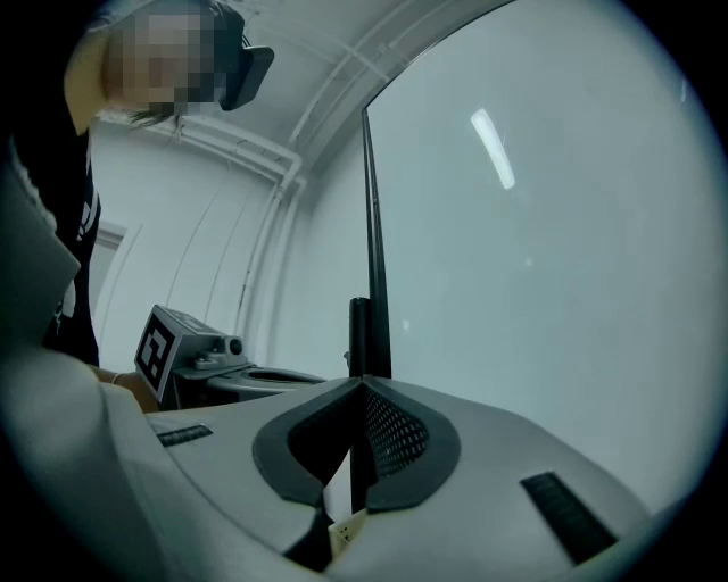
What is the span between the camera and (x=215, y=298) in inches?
34.95

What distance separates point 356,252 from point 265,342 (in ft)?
2.649

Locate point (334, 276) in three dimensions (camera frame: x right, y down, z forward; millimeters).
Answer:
(-161, -68, 919)

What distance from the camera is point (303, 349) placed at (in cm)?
102.3

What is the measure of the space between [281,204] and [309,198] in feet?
1.075

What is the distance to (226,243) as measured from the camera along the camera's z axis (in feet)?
3.308

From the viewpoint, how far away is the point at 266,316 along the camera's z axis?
1.037 meters

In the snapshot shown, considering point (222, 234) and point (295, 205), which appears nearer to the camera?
point (222, 234)

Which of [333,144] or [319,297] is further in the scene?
[333,144]

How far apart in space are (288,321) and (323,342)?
441 mm

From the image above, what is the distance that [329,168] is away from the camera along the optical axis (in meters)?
1.575

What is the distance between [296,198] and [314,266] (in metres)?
0.769

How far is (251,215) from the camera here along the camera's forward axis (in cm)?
117.0

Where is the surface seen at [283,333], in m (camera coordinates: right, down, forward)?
(-0.560, 0.308, 1.107)

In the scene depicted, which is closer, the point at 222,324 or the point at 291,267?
the point at 222,324

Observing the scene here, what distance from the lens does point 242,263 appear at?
3.451ft

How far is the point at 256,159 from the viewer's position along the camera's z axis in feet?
3.574
